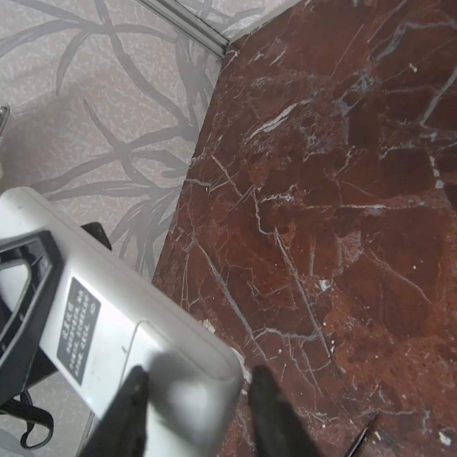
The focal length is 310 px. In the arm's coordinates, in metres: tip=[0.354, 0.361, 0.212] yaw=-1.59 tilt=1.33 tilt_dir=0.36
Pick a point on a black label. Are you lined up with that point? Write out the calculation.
Black label: at (84, 306)
Going straight down, the gripper lands at: (191, 378)
Offset right in the picture ≈ -0.024 m
Offset up in the picture ≈ 0.024 m
Picture right, in the arm's axes = (cos(yaw), sin(yaw)) = (cos(-1.59), sin(-1.59)) = (-0.019, -1.000)
Picture up, in the arm's axes = (-sin(yaw), cos(yaw)) = (1.000, -0.019)
Move = offset right × picture right + offset up × picture up = -0.024 × (-0.019, -1.000) + 0.024 × (1.000, -0.019) = (0.024, 0.024) m
New position = tip + move = (0.354, 0.361) + (0.024, 0.024) = (0.378, 0.385) m
Length of the move = √(0.024² + 0.024²) = 0.034 m
Lined up (within 0.02 m)? 0.034 ≥ 0.02, so no
